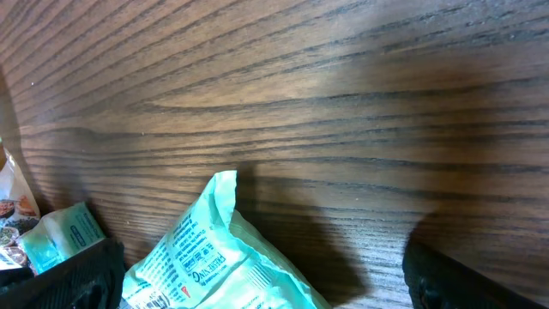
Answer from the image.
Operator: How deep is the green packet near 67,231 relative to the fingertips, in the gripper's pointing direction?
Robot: Roughly 59 mm ahead of the tips.
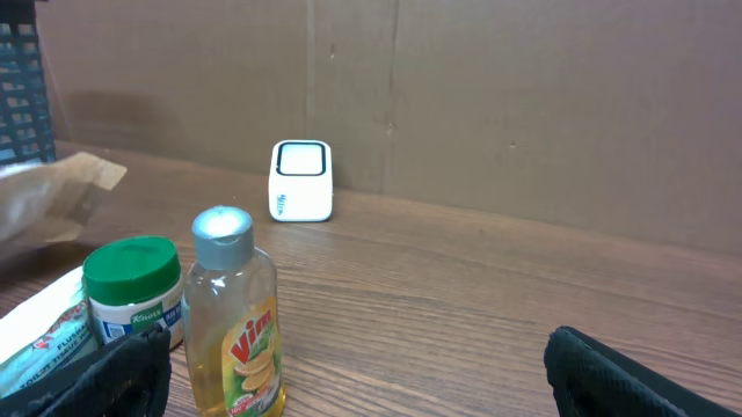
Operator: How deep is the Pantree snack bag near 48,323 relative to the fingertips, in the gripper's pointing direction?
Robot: Roughly 137 mm ahead of the tips.
